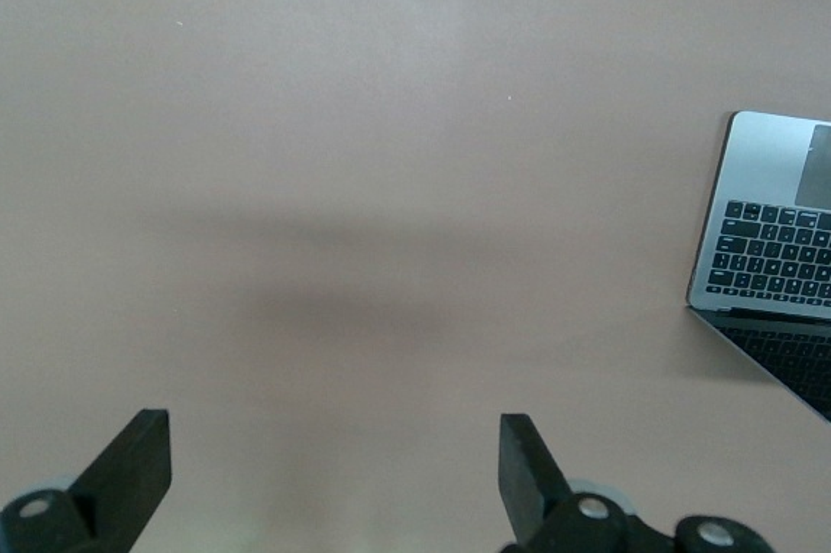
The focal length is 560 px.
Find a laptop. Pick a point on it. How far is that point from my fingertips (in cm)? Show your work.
Where the fingertips would meet: pixel (337, 424), depth ≈ 16.4 cm
Laptop: pixel (762, 271), depth ≈ 59.0 cm
Forward = object depth - fingertip depth = 59.0 - 16.4 = 42.6 cm
Right of the fingertips ≈ 42.4 cm
Down from the fingertips ≈ 0.1 cm
Total distance = sqrt(forward^2 + right^2 + down^2) = sqrt(42.6^2 + 42.4^2 + 0.1^2) = 60.1 cm
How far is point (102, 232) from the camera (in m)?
0.57
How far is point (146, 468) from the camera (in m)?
0.14
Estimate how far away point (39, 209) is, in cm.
56.9
